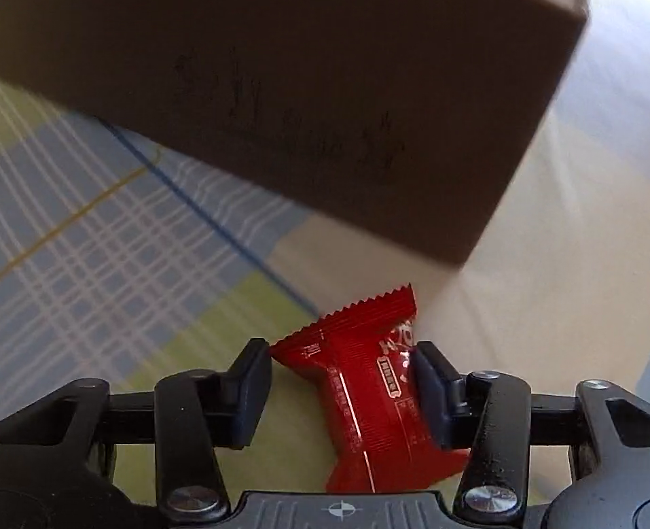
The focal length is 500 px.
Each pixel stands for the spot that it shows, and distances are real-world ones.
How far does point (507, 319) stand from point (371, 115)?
9.4cm

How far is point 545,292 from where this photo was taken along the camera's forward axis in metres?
0.191

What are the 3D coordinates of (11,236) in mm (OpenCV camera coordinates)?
(-138, -10, 193)

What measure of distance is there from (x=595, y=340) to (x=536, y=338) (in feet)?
0.090

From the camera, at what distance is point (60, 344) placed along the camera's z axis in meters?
0.171

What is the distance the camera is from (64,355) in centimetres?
16.9

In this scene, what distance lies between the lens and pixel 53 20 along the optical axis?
17.4 cm

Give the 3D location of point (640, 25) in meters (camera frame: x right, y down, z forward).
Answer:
(0.250, -0.186, 0.313)

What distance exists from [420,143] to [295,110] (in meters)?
0.043

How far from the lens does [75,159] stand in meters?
0.216

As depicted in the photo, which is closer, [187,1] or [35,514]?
[35,514]

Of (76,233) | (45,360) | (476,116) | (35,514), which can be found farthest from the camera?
(76,233)

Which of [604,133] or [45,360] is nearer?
[45,360]

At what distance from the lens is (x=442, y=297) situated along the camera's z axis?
0.620 ft

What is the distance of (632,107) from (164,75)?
0.260 m

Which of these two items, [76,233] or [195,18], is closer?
[195,18]

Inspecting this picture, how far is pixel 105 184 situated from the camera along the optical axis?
21.0cm

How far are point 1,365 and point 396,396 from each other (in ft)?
0.481

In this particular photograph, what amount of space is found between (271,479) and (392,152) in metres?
0.111

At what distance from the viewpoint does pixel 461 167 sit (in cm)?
14.8

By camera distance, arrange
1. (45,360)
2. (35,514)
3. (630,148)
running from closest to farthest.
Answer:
(35,514), (45,360), (630,148)

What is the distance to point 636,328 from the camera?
18.4cm

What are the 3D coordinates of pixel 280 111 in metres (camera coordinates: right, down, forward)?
(-0.015, -0.051, 0.163)
